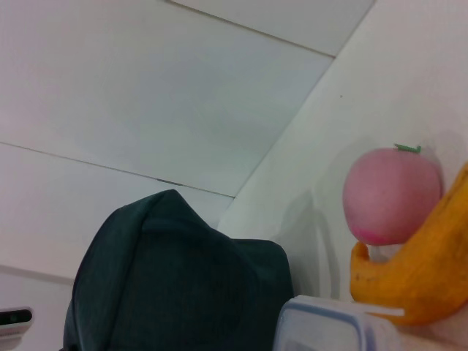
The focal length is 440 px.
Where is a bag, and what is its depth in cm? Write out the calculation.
Position in the image: (175, 278)
Edge pixels: (78, 270), (289, 270)
Span in the image = 289 − 78 = 211 px
Actual span ≈ 17.9 cm
Depth = focal length × actual span / span in the image = 440 × 17.9 / 211 = 37.3 cm
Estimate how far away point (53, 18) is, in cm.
46.9
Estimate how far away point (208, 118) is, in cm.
60.4
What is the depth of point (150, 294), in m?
0.33
